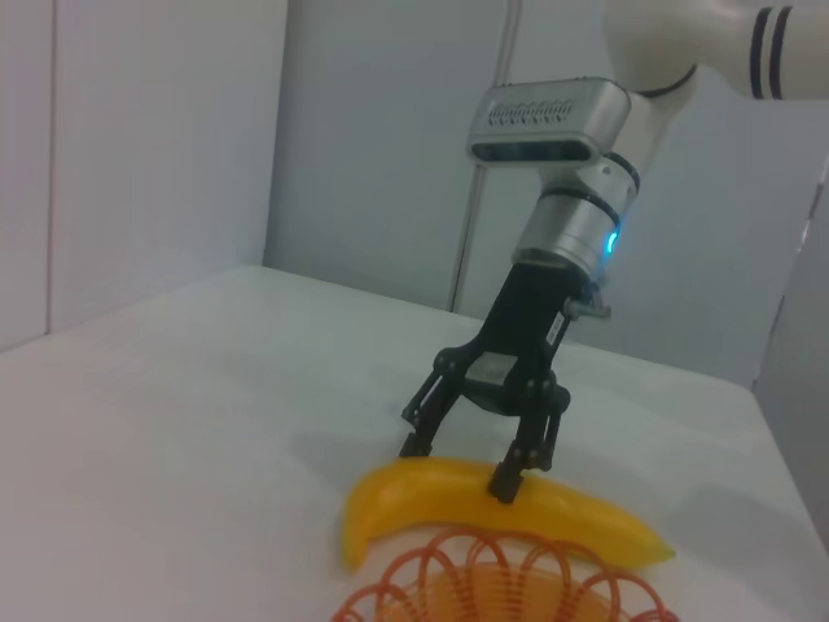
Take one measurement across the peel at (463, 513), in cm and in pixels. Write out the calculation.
True size ≈ 17.3 cm
Edge pixels: (343, 514), (628, 512)
Size in the image = sqrt((628 - 343)^2 + (514 - 512)^2) = 285 px
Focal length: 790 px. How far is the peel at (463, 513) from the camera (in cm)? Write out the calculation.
Distance = focal length * true size / size in the image = 790 * 17.3 / 285 = 48.0 cm
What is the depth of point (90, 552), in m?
0.41
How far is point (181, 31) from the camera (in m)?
0.72
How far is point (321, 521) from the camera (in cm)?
46.8
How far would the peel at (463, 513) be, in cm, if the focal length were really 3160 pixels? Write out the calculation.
Distance = focal length * true size / size in the image = 3160 * 17.3 / 285 = 191.8 cm
